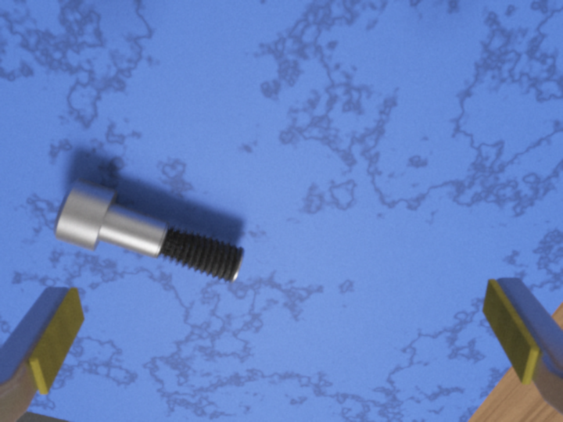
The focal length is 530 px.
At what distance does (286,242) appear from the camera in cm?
22.3

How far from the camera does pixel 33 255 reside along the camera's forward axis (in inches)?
8.78

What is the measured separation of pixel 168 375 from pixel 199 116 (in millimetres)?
133

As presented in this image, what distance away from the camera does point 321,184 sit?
211 millimetres

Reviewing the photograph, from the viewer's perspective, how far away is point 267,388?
263 millimetres

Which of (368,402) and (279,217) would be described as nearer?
(279,217)

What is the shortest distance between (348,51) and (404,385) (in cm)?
16.7

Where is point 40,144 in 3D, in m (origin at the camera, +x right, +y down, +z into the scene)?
(-0.091, -0.025, 0.200)

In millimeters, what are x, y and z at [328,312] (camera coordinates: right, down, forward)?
(22, 46, 241)

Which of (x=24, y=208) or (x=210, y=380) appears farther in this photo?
(x=210, y=380)

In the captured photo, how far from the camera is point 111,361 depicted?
0.252 metres

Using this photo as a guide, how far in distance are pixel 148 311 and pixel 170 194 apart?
0.199 feet

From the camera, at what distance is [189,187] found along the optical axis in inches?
8.27

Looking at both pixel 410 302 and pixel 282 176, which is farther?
pixel 410 302

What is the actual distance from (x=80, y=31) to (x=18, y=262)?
103 millimetres

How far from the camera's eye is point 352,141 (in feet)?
0.665

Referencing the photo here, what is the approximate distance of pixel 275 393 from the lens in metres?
0.265

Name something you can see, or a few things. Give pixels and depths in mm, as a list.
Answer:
- bolt (138, 232): 197 mm
